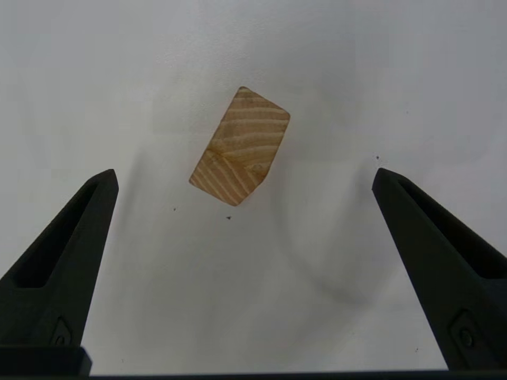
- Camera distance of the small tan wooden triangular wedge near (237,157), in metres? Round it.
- 0.13 m.
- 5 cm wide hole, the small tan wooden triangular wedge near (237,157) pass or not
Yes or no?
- yes
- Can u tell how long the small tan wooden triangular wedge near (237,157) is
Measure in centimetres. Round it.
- Around 5 cm long.
